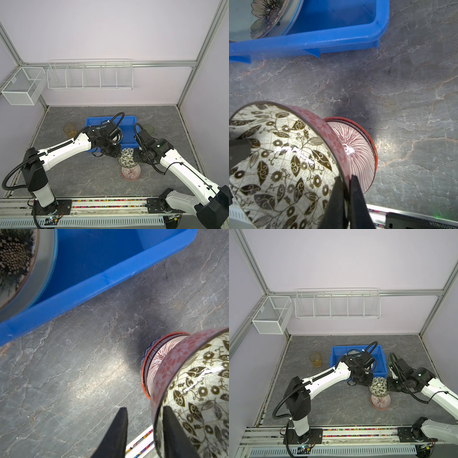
Out of the glossy leaf-patterned ceramic bowl located at x=215, y=387 and the grey marbled tabletop located at x=96, y=347, which one is the farther away? Answer in JSON. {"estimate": "grey marbled tabletop"}
When you look at this photo, can you tell me which of the two, the spot at pixel x=52, y=436 or the spot at pixel x=112, y=280, is positioned farther away from the camera that took it? Answer in JSON. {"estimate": "spot at pixel x=52, y=436"}
Between the spot at pixel x=25, y=246 and the spot at pixel x=212, y=316, what's closest to the camera? Answer in JSON. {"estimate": "spot at pixel x=25, y=246"}
How much farther from the camera is the spot at pixel x=166, y=271 than the spot at pixel x=2, y=331 (inches)? Answer in JSON. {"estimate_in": 4.1}
